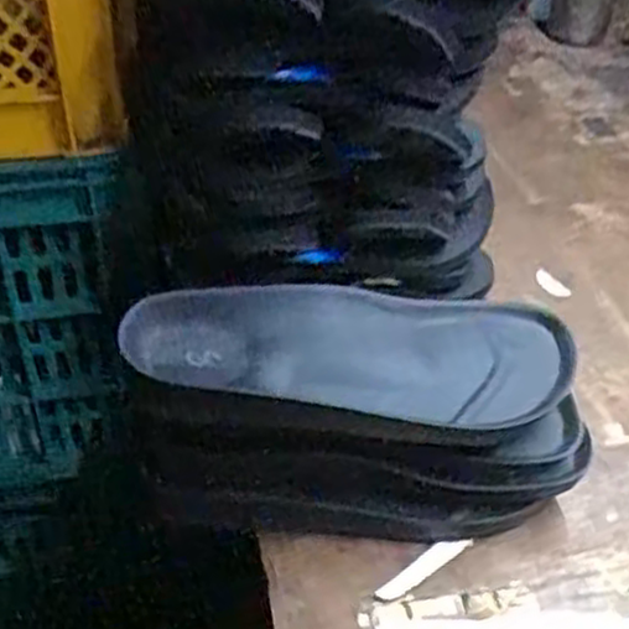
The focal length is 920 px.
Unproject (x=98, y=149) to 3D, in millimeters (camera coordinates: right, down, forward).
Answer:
(-152, -114, 690)

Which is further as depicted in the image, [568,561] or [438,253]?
[438,253]

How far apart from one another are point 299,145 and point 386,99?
0.068 m

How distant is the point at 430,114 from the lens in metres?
0.624

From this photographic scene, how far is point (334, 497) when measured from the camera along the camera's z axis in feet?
1.663

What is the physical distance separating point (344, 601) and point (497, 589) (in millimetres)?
87

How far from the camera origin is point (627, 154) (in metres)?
0.928

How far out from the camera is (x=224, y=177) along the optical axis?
675mm

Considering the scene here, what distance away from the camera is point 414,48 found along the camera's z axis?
585mm

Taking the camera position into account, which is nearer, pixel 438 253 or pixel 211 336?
pixel 211 336

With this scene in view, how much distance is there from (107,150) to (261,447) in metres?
0.297

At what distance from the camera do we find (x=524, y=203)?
83.0cm

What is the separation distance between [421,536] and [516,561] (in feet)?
0.186

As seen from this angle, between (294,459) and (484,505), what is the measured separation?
0.376 ft

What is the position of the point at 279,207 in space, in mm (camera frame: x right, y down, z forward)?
(-23, -73, 666)

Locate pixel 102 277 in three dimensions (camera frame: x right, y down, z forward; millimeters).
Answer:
(-165, -26, 741)

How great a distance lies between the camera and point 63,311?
758 mm

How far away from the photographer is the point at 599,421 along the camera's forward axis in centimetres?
60.6

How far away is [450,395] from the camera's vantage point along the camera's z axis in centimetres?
50.8

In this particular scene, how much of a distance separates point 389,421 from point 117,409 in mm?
402

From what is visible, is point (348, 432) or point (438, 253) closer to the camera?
point (348, 432)
